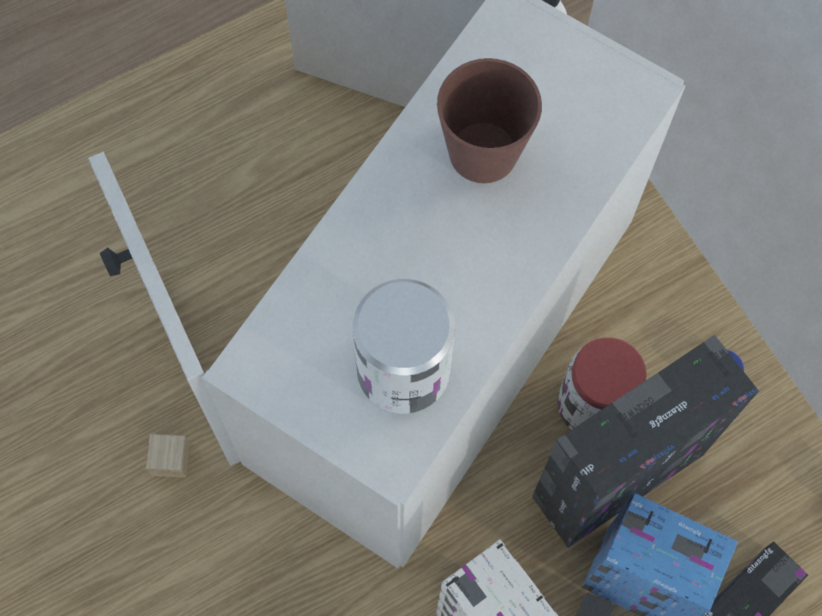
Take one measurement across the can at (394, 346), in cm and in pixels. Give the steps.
Physical span ≈ 7.0 cm
Edges: (354, 346), (452, 346)
Apparent span = 452 - 354 = 98 px
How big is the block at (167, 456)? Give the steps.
Physical span ≈ 4.0 cm
Edges: (167, 475), (169, 434)
Apparent span = √((169 - 167)² + (475 - 434)²) = 41 px
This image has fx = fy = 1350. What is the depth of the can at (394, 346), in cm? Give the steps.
Depth = focal length × physical span / apparent span = 1350 × 7.0 / 98 = 96.4 cm
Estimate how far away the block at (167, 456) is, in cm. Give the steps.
Depth = focal length × physical span / apparent span = 1350 × 4.0 / 41 = 131.7 cm
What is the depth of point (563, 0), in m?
2.504
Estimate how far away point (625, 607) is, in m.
1.296
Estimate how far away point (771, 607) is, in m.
1.270
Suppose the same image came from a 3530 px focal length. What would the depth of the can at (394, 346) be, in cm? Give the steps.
Depth = focal length × physical span / apparent span = 3530 × 7.0 / 98 = 252.1 cm
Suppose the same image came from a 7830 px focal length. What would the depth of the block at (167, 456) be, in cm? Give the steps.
Depth = focal length × physical span / apparent span = 7830 × 4.0 / 41 = 763.9 cm
